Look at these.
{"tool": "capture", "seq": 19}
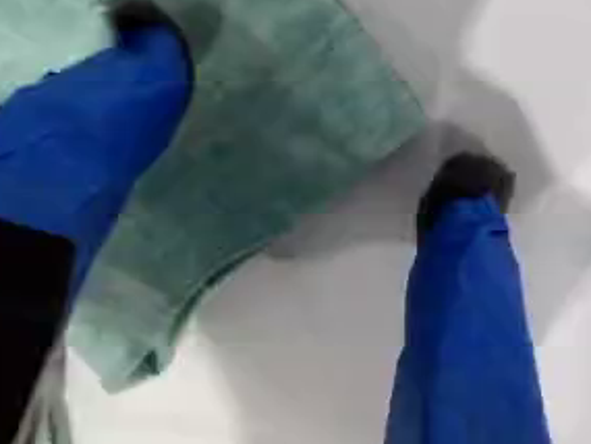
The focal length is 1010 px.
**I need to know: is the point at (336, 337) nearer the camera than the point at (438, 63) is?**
no

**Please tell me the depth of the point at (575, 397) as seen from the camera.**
approximately 22.7 cm

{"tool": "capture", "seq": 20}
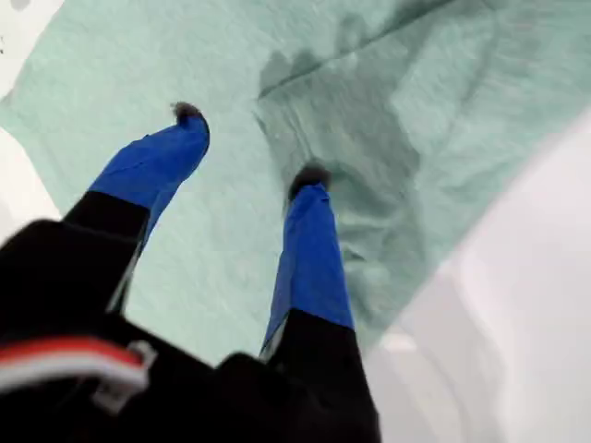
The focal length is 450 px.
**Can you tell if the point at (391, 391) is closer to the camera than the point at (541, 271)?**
no

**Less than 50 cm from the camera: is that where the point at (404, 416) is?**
yes

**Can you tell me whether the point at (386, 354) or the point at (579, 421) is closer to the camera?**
the point at (579, 421)

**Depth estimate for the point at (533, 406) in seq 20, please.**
approximately 24.3 cm

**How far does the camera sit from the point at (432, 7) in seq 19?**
approximately 20.0 cm

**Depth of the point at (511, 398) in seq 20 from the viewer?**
approximately 24.9 cm

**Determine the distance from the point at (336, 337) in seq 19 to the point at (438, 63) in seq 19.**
approximately 7.7 cm

